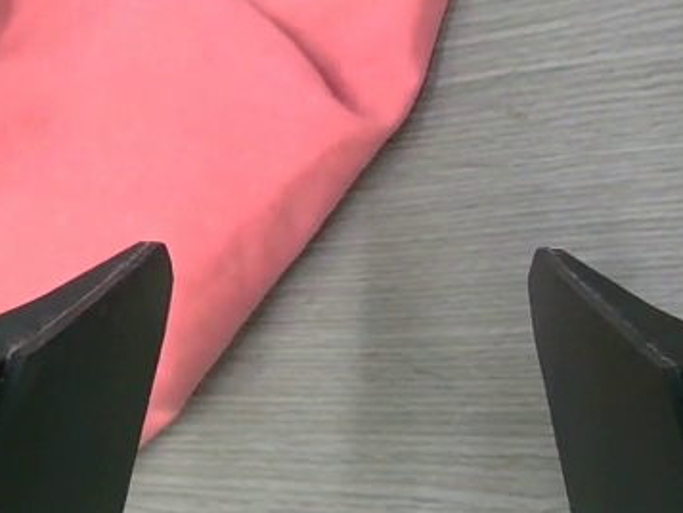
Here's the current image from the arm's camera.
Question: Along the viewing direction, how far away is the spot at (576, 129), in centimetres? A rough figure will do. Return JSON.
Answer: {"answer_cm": 23}

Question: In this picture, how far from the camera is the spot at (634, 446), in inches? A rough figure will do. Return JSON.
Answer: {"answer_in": 4}

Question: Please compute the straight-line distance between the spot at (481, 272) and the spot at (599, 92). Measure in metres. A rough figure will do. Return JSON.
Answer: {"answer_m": 0.07}

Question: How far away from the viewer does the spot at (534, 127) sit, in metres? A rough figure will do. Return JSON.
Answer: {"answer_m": 0.23}

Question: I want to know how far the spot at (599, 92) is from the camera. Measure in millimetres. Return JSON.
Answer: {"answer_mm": 228}

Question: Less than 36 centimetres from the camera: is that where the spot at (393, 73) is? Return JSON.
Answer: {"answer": true}

